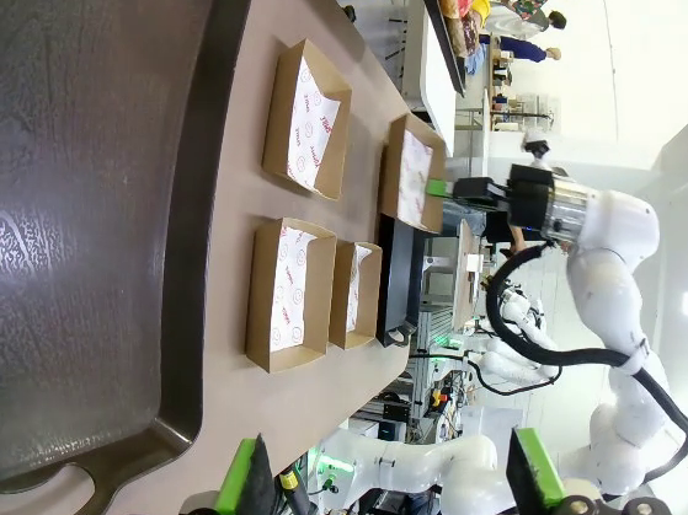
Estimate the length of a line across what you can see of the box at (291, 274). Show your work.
Real size ≈ 15.7 cm
Opposite edges: (284, 369), (296, 221)
Size in pixels = √((296 − 284)² + (369 − 221)²) = 148 px
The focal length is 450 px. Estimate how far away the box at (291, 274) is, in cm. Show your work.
Depth = focal length × real size / size in pixels = 450 × 15.7 / 148 = 47.7 cm
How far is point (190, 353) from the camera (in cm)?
29.1
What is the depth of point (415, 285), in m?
1.019
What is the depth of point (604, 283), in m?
0.568
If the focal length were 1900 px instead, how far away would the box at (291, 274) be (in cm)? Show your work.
Depth = focal length × real size / size in pixels = 1900 × 15.7 / 148 = 201.6 cm
